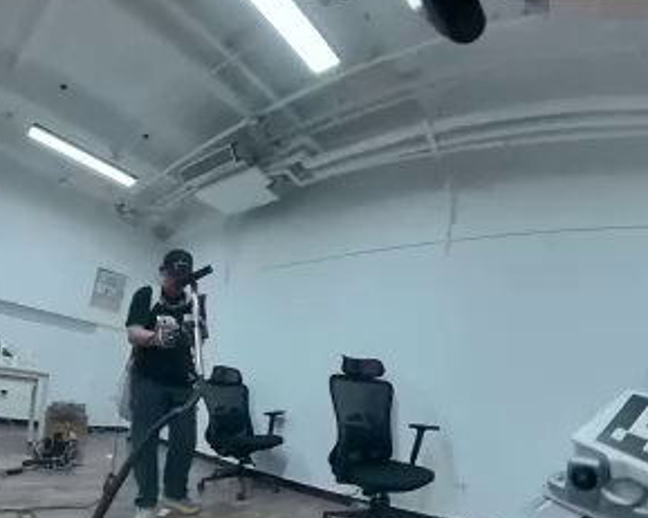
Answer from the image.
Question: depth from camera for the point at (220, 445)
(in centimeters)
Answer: 261.7 cm

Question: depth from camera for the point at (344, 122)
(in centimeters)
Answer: 318.3 cm

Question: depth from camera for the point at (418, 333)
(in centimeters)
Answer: 247.1 cm

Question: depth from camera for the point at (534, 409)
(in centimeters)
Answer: 175.0 cm

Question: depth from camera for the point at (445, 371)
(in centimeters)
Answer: 221.8 cm

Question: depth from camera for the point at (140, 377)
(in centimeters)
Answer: 193.4 cm

